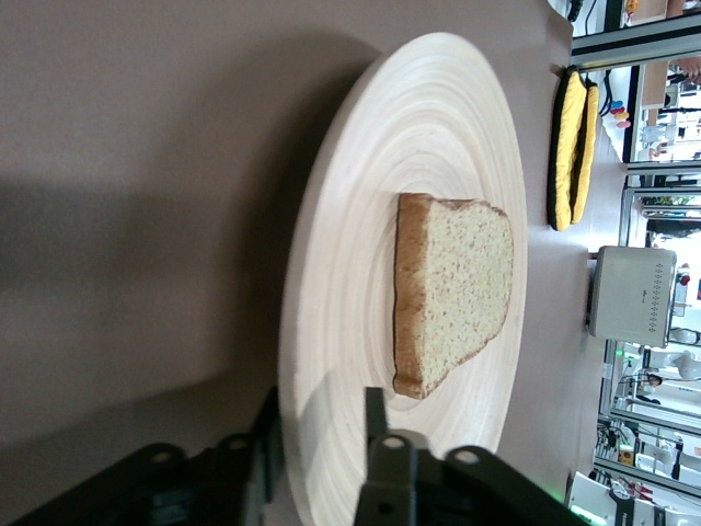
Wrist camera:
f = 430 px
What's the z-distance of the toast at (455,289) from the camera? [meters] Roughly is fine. The z-distance from the camera to the toast at (455,289) is 0.26 meters.
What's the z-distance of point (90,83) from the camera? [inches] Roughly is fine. Relative to the camera, point (90,83) sits at a depth of 5 inches.
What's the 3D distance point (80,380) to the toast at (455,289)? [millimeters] Going straight from point (80,380) to the toast at (455,289) covers 201 millimeters.
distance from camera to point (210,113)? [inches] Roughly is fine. Point (210,113) appears at a camera distance of 6 inches.
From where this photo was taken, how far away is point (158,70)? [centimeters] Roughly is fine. From the viewpoint of this photo, point (158,70) is 14 centimeters away.
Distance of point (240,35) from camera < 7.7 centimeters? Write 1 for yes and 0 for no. 0
